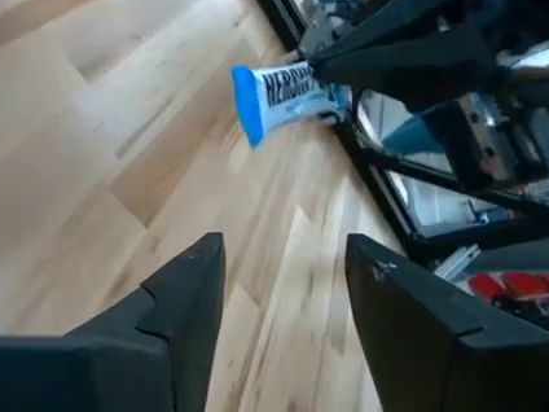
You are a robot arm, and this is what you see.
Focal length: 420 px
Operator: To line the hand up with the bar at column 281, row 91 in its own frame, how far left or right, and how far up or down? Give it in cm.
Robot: 0.2 centimetres right / 3.1 centimetres up
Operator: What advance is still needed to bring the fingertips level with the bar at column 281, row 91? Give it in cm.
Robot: about 8.6 centimetres
